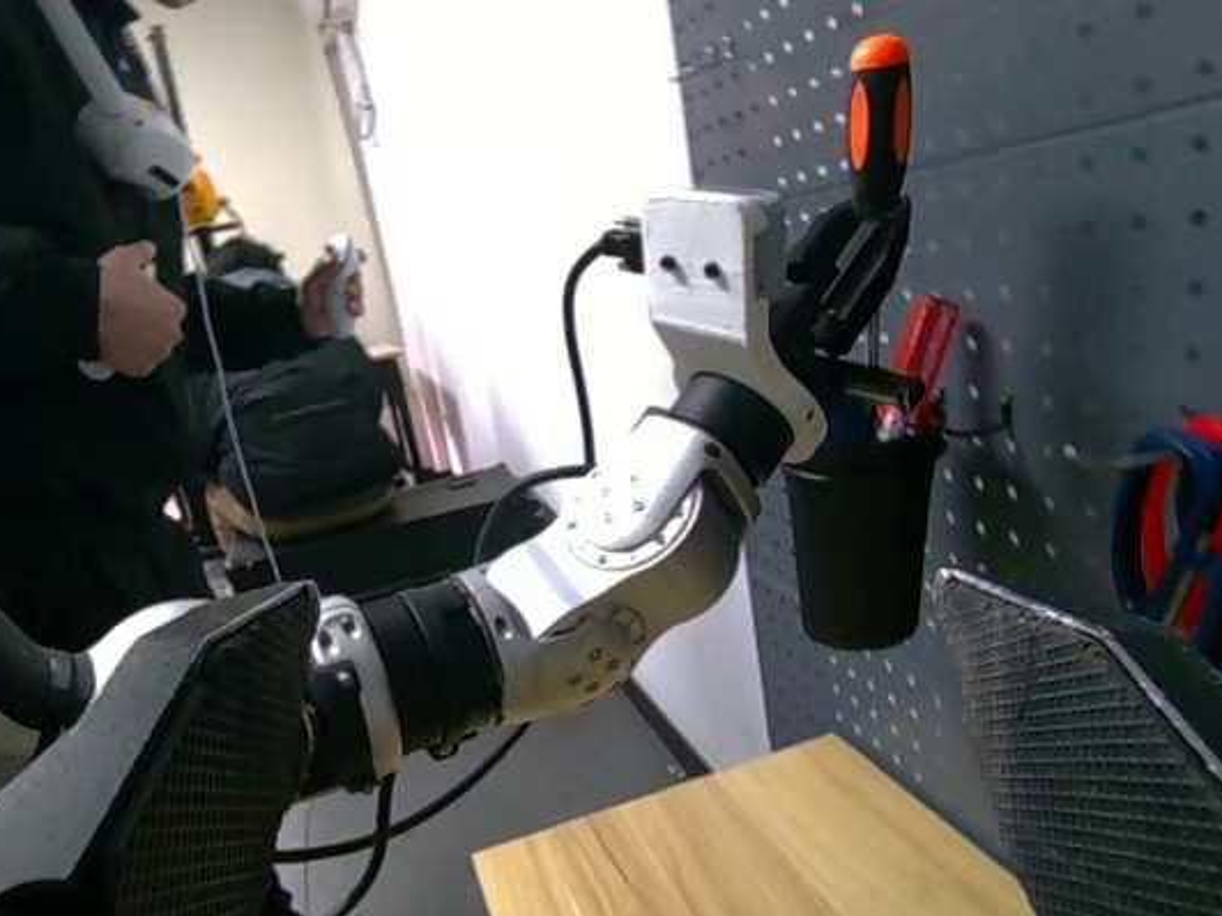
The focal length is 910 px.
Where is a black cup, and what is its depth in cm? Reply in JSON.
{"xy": [861, 495], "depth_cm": 42.4}
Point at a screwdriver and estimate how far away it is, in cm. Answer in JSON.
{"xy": [882, 104], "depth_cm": 33.3}
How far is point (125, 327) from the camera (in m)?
0.788
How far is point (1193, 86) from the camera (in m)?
0.310
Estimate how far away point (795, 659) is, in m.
0.779
